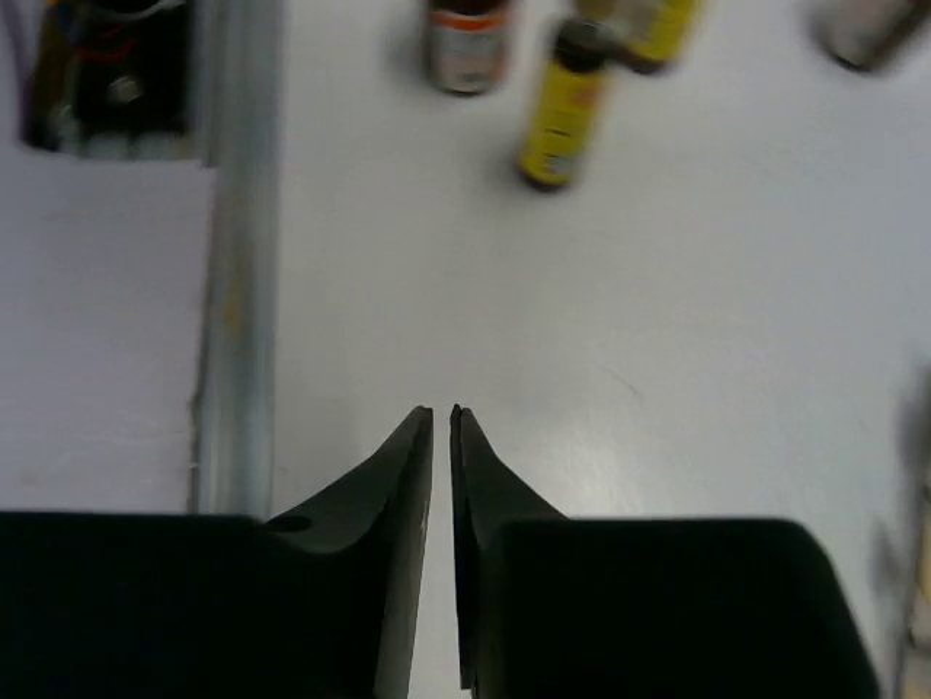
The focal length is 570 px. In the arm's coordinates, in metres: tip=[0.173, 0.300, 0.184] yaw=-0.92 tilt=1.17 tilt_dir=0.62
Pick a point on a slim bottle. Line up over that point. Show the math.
Slim bottle: at (467, 37)
Going straight down, the gripper lands at: (435, 475)
Offset right in the image ≈ 0.013 m
Offset up in the image ≈ 0.244 m
Image right, in the arm's axes = (cos(yaw), sin(yaw)) = (cos(-0.92), sin(-0.92)) = (0.606, -0.796)
Image up, in the arm's axes = (-sin(yaw), cos(yaw)) = (0.796, 0.606)
Move = offset right × image right + offset up × image up = 0.013 × (0.606, -0.796) + 0.244 × (0.796, 0.606) = (0.202, 0.138) m
Goal = tip + move = (0.173, 0.300) + (0.202, 0.138) = (0.375, 0.438) m
Distance to move = √(0.202² + 0.138²) = 0.245 m
Already lined up (within 0.02 m)? 0.245 ≥ 0.02, so no
